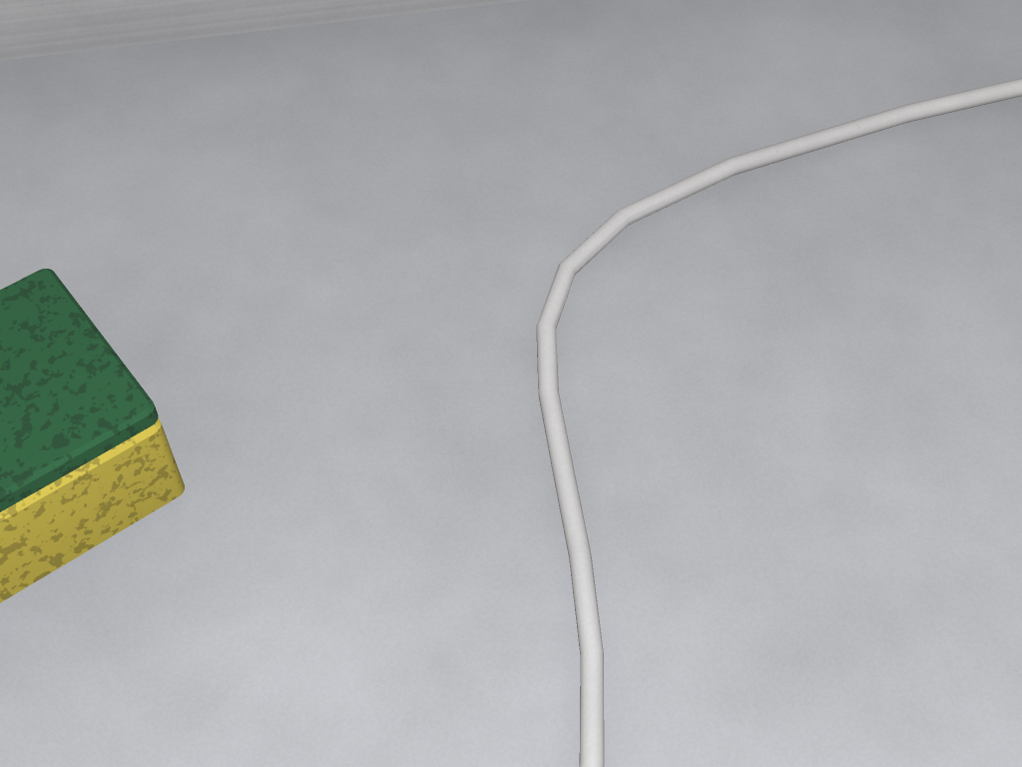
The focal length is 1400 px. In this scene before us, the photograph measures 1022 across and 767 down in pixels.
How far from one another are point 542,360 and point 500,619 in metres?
0.07

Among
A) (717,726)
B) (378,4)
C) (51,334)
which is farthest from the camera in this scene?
(378,4)

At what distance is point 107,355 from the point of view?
32.6cm

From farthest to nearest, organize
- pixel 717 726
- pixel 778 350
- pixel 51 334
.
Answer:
pixel 778 350, pixel 51 334, pixel 717 726

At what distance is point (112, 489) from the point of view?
12.83 inches

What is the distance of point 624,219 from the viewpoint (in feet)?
1.29

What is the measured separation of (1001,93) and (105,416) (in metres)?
0.28

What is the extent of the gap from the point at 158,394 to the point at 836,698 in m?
0.18

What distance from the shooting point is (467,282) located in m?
0.39

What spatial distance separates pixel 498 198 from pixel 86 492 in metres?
0.15

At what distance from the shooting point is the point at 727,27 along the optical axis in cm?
45.0

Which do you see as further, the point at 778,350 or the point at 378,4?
the point at 378,4

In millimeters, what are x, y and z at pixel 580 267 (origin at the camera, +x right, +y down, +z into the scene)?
(19, -32, 385)

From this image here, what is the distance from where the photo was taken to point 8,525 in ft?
1.02

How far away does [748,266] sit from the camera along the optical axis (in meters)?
0.39

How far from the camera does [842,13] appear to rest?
45.3 centimetres

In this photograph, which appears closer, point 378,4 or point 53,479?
point 53,479

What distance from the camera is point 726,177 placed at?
1.332 feet

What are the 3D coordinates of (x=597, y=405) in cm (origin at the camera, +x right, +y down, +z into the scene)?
(2.2, 0.6, 36.1)

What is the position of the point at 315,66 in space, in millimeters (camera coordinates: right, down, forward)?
(-61, -100, 441)

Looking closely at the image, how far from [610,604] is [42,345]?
14.6 centimetres

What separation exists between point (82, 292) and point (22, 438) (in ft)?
0.28
